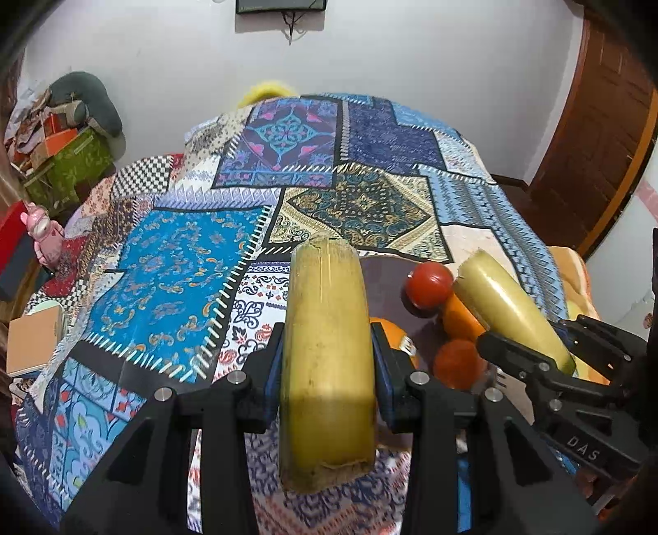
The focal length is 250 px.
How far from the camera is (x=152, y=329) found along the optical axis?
189mm

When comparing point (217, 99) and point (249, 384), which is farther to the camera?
point (217, 99)

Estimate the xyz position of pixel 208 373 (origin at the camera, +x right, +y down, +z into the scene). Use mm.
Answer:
(-100, 88, 176)

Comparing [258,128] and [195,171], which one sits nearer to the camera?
[195,171]

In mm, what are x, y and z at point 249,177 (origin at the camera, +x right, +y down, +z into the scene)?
(-130, -139, 374)

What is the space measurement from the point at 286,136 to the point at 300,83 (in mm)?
884

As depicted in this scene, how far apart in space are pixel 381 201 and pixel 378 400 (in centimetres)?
29.6

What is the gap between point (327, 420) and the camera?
0.234 ft

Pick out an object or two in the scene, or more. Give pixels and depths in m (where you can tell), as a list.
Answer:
- patchwork quilt (296,156): 0.400 m
- wooden door (596,136)
- tomato (427,282): 0.220 m
- brown plate (384,283): 0.252 m

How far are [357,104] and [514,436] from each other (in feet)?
2.059

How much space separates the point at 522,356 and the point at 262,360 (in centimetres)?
13.0

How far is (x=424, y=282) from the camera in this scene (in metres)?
0.221

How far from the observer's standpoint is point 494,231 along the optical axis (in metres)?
0.329

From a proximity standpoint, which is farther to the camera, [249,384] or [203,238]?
[203,238]

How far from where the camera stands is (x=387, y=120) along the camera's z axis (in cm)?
48.7

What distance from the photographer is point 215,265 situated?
0.268m

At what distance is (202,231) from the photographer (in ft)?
1.062

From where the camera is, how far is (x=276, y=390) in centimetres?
8.0
